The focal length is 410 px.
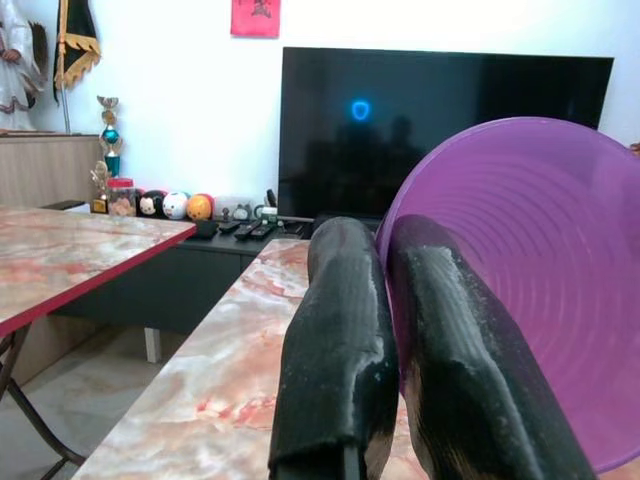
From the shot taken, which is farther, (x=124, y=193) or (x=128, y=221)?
(x=124, y=193)

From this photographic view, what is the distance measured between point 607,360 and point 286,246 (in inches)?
31.22

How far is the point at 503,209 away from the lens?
0.430ft

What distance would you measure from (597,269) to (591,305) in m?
0.011

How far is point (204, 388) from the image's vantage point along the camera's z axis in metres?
0.401

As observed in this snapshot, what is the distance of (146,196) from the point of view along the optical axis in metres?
1.711

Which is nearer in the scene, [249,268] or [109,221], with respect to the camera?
[249,268]

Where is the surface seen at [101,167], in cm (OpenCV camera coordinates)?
(-90.8, -29.5, 169.3)

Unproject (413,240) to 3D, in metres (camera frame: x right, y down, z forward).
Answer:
(0.019, 0.001, 0.081)

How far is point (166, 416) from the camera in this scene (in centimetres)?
36.2

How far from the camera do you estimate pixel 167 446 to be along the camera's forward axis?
0.328 metres

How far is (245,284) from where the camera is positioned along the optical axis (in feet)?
2.180

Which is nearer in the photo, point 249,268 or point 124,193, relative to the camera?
point 249,268

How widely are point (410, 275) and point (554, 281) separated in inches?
3.40

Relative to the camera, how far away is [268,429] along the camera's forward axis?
350mm

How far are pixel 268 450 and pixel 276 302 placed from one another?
0.287 meters

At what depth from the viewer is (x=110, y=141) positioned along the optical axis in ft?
5.705

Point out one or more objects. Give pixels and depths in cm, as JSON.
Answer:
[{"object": "purple plastic bowl", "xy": [520, 290], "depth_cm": 13.7}]
